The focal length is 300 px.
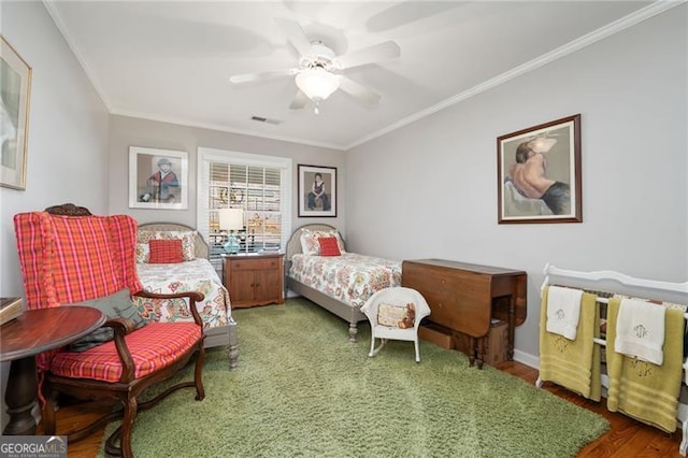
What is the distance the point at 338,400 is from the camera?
81.2 inches

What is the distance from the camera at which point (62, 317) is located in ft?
4.51

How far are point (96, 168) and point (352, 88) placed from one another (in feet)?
9.48

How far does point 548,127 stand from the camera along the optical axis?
2.57 m

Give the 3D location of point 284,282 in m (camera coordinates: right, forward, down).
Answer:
(-0.95, 4.85, 0.85)

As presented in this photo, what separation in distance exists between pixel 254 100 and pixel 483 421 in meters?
3.68

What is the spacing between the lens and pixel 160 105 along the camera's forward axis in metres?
3.75

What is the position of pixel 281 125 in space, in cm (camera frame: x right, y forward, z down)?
(-91, 441, -151)

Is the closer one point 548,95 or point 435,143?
point 548,95

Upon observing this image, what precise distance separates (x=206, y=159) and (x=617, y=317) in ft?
15.7

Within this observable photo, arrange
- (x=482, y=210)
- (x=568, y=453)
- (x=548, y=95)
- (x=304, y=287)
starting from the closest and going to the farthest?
(x=568, y=453), (x=548, y=95), (x=482, y=210), (x=304, y=287)

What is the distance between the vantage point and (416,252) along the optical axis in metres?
3.99

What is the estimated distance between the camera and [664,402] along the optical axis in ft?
5.77

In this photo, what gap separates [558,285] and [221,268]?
13.4 feet

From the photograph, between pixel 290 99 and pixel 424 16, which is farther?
pixel 290 99

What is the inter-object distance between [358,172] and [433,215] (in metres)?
1.94

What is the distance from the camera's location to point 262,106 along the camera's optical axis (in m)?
3.74

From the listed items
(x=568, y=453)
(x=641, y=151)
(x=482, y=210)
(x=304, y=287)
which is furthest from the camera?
(x=304, y=287)

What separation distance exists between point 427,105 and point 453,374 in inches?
115

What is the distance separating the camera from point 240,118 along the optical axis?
164 inches

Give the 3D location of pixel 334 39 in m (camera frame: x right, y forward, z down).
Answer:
(-0.07, 2.36, -1.47)

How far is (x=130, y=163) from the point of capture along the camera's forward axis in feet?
13.1

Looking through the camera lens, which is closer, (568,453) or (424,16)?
(568,453)
